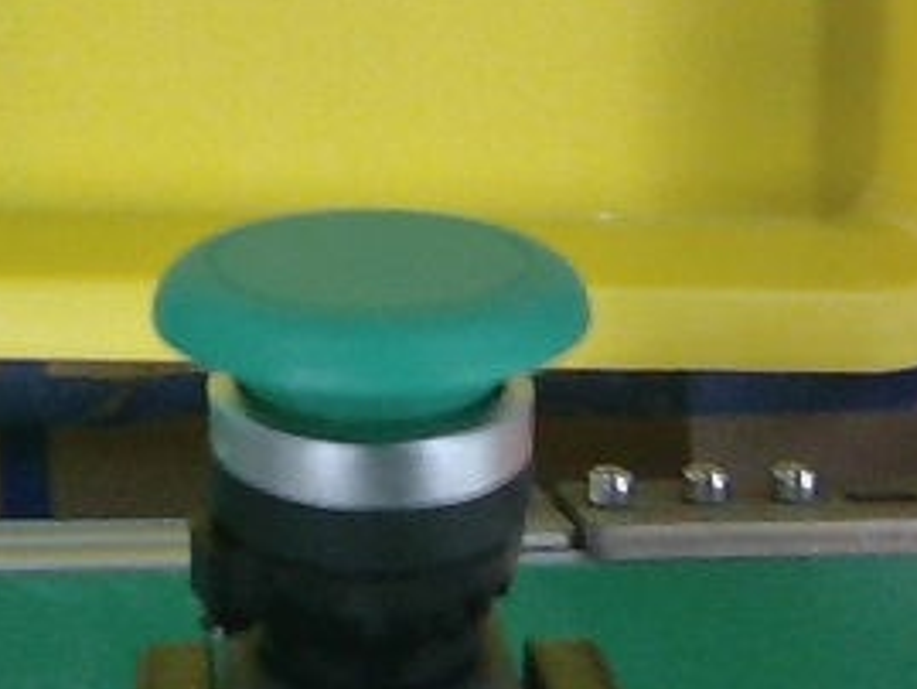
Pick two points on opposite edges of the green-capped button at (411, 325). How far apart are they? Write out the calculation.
Physical span ≈ 3.8 cm
Edge pixels: (158, 325), (584, 325)
Span in pixels = 584 − 158 = 426 px
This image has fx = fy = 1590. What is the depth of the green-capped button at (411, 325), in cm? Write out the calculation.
Depth = focal length × physical span / span in pixels = 1590 × 3.8 / 426 = 14.2 cm
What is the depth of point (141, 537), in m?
0.245
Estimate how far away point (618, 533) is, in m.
0.236
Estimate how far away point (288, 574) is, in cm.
13.6
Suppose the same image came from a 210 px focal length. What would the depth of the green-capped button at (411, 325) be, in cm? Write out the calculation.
Depth = focal length × physical span / span in pixels = 210 × 3.8 / 426 = 1.9 cm
